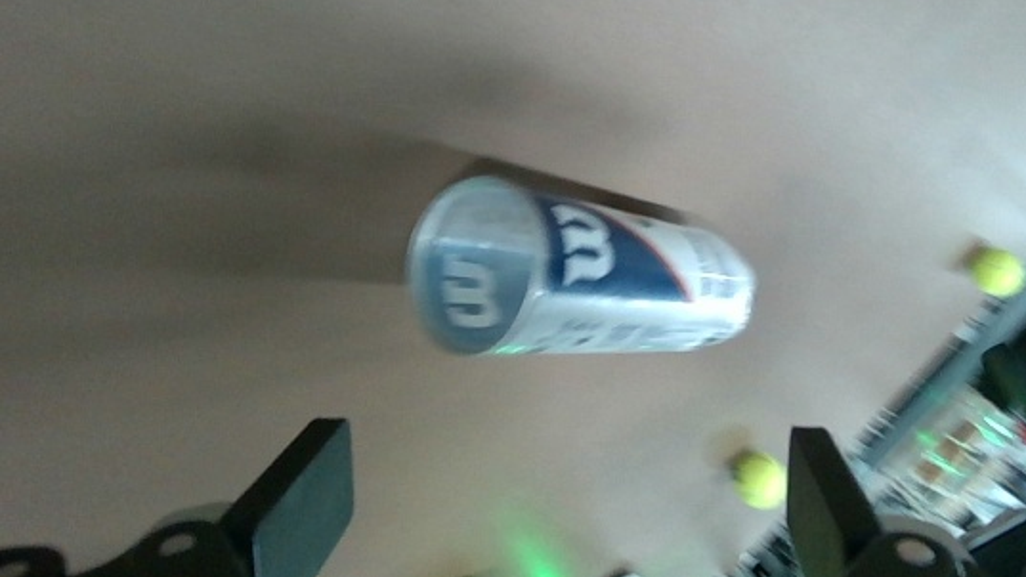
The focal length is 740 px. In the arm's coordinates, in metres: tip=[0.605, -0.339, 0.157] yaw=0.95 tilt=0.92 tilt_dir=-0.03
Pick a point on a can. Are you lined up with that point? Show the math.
Can: at (574, 274)
Spot straight below the gripper: (302, 89)
Offset right in the picture ≈ 0.059 m
Offset up in the picture ≈ -0.075 m
Picture right, in the arm's axes = (cos(yaw), sin(yaw)) = (cos(0.95), sin(0.95)) = (0.582, 0.813)
Picture up, in the arm's axes = (-sin(yaw), cos(yaw)) = (-0.813, 0.582)
Move = offset right × picture right + offset up × picture up = 0.059 × (0.582, 0.813) + (-0.075) × (-0.813, 0.582) = (0.095, 0.004) m
New position = tip + move = (0.605, -0.339) + (0.095, 0.004) = (0.700, -0.335) m
Distance to move = √(0.095² + 0.004²) = 0.095 m
Lined up (within 0.02 m)? 0.095 ≥ 0.02, so no
